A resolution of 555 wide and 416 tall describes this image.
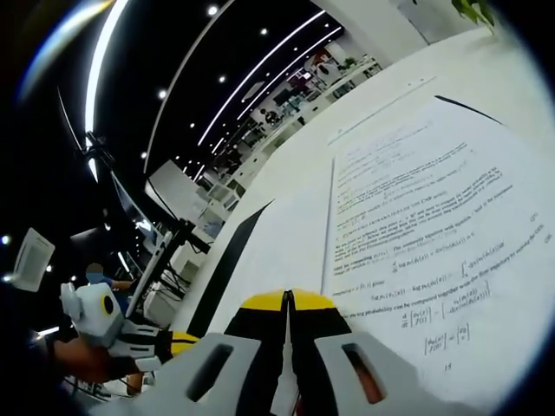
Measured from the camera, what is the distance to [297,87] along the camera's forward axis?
4037 mm

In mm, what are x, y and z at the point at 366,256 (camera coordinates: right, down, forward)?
(52, 28, 107)

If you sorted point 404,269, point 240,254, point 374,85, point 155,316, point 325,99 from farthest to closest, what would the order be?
point 325,99
point 155,316
point 374,85
point 240,254
point 404,269

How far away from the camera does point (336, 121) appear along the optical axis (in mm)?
458

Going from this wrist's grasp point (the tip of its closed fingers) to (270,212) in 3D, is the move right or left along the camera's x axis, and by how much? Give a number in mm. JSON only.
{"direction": "left", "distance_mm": 30}

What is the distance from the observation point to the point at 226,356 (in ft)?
0.160

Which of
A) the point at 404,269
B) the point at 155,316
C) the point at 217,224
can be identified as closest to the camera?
the point at 404,269

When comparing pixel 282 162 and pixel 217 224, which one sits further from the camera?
pixel 217 224

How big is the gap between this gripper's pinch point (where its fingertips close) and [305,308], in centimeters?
4.5

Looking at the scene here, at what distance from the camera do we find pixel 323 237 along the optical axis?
157mm

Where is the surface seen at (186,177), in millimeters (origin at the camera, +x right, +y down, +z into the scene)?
(-2604, -930, 4334)

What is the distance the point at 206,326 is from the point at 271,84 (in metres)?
6.541

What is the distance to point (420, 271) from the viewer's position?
0.230 feet

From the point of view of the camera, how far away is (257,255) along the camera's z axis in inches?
9.58

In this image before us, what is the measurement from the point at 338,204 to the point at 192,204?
4523mm

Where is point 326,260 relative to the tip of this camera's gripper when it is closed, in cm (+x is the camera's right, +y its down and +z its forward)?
(2.8, -2.5, 0.8)

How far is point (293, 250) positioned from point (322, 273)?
0.188ft

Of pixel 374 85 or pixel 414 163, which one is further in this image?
pixel 374 85

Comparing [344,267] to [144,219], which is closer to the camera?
[344,267]

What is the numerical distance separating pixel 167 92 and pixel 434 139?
3.355 metres

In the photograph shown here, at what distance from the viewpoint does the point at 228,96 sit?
4.285m

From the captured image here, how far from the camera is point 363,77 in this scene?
3.425 m

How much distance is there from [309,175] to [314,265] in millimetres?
188

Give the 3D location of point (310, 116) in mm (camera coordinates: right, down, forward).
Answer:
(324, -1182, 2034)

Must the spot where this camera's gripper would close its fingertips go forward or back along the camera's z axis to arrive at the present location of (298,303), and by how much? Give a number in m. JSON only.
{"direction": "back", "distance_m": 0.037}

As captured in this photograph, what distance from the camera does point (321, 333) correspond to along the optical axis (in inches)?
2.50

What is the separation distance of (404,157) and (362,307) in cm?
13.2
